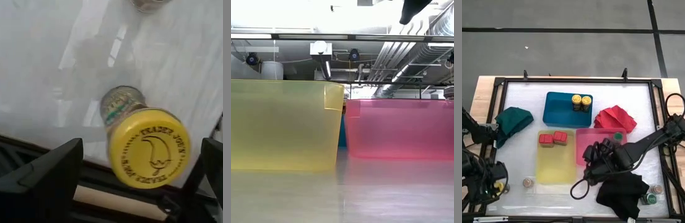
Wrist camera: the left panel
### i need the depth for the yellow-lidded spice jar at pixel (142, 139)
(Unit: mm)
About 114 millimetres.

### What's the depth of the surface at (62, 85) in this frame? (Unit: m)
I'd estimate 0.212 metres.

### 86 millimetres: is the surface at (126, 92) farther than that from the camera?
Yes.

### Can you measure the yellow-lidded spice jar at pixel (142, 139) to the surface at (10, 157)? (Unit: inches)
Straight line: 5.9 inches.

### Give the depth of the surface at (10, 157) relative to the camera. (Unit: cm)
I'd estimate 20.3 centimetres.

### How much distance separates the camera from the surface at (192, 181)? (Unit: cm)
25.7 centimetres.

